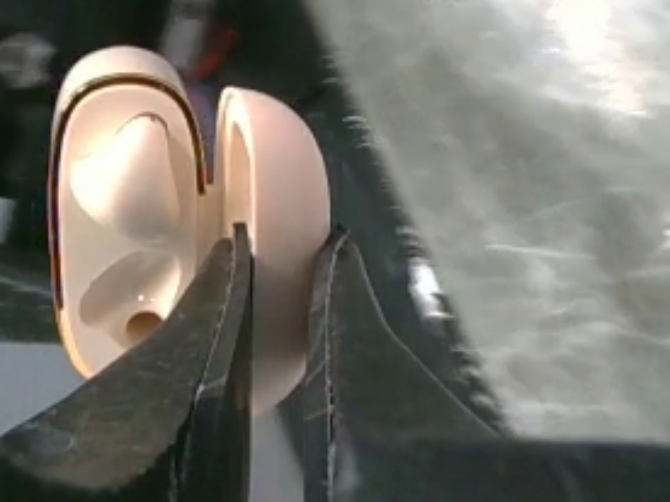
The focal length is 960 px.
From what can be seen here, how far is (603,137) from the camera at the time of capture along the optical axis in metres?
0.407

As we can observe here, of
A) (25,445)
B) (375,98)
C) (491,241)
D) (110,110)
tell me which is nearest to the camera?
(25,445)

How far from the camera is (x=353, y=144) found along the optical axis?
0.485 meters

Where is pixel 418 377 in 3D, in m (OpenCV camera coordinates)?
(0.008, 0.012, 0.092)

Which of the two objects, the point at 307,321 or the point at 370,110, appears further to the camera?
the point at 370,110

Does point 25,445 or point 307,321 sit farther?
point 307,321

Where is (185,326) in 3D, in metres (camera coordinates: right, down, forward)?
(-0.016, 0.008, 0.106)

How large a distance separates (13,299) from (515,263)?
265mm

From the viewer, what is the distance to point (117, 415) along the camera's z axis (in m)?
0.081

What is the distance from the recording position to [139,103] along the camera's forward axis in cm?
14.4

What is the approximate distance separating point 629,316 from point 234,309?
0.322m

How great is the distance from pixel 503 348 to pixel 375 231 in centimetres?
8.6

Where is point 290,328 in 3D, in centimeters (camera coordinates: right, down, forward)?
(-0.5, 0.8, 10.5)

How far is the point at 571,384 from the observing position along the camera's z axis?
16.53 inches

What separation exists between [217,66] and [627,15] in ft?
0.770

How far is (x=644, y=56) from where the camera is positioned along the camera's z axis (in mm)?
396

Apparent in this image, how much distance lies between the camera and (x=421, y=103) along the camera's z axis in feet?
1.517

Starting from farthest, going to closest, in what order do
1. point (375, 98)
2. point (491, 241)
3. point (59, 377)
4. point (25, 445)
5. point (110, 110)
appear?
point (59, 377) → point (375, 98) → point (491, 241) → point (110, 110) → point (25, 445)

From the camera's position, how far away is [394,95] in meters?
0.472

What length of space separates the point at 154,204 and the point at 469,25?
0.332 m

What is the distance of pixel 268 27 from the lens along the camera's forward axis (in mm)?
511

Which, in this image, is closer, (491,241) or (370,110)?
(491,241)

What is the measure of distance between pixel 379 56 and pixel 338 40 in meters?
0.028
